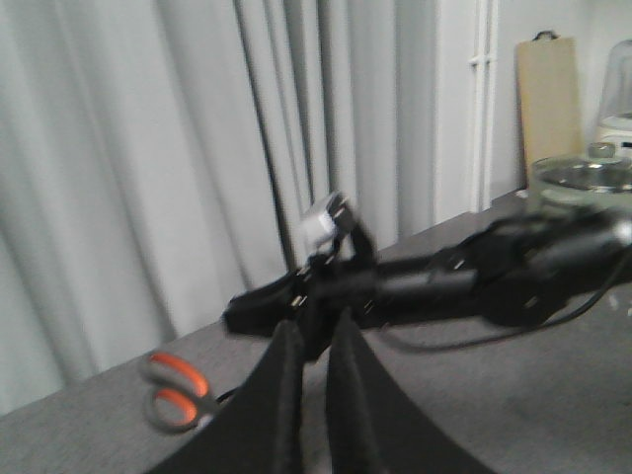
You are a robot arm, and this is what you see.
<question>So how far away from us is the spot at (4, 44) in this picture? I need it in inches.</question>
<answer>19.6 in from the camera.</answer>
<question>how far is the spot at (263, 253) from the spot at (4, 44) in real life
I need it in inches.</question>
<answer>Close to 17.8 in.</answer>
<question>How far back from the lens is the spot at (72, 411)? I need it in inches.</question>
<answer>Approximately 23.4 in.</answer>
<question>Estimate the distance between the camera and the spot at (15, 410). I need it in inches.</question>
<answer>The depth is 23.6 in.</answer>
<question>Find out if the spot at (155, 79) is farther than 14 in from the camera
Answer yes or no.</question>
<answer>Yes.</answer>
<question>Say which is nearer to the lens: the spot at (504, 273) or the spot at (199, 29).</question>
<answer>The spot at (504, 273) is closest.</answer>
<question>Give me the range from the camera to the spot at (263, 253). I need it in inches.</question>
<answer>The depth is 31.9 in.</answer>
